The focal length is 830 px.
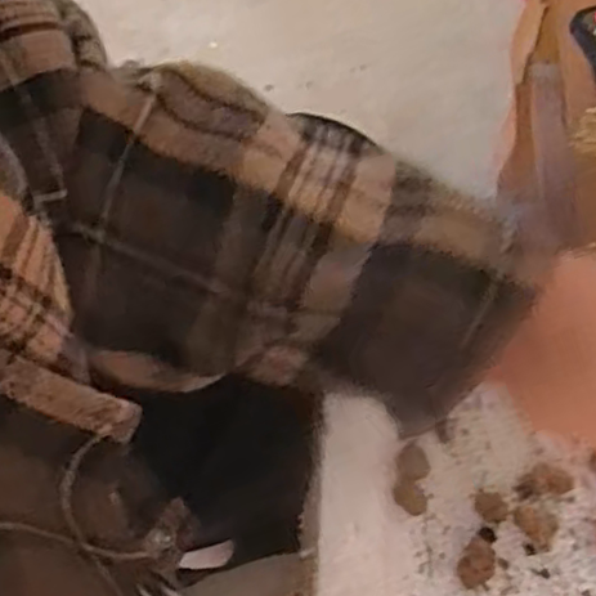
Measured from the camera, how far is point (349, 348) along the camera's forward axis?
27.5 cm

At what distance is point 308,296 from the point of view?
253mm

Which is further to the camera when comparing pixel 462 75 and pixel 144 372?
pixel 462 75

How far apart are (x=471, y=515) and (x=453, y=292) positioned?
158 millimetres

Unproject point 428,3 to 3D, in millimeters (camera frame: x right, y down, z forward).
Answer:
(167, -374, 1080)

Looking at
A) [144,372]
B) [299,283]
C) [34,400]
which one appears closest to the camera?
[34,400]

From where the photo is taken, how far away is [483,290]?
252mm

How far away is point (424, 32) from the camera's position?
106.0 centimetres

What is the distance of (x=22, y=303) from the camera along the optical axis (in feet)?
0.560

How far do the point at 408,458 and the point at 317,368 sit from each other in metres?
0.106

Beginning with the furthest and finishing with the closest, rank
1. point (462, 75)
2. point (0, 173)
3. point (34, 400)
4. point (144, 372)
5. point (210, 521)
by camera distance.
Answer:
point (462, 75)
point (210, 521)
point (144, 372)
point (34, 400)
point (0, 173)

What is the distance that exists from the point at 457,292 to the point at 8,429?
133 mm

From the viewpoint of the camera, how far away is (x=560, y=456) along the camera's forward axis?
37.7 cm

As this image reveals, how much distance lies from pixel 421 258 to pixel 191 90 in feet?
0.309

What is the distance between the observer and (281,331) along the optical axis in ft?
0.854

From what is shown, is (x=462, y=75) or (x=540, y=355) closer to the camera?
(x=540, y=355)

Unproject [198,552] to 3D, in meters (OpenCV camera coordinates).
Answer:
(-0.076, 0.197, 0.638)

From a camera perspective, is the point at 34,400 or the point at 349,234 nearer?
the point at 34,400

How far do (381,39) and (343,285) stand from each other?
34.86 inches

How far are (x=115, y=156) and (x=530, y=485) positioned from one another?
0.235m

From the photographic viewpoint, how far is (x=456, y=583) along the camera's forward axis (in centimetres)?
35.4

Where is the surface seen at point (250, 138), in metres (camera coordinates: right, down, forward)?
(-0.015, -0.051, 0.273)

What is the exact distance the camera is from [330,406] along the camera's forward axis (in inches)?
14.08
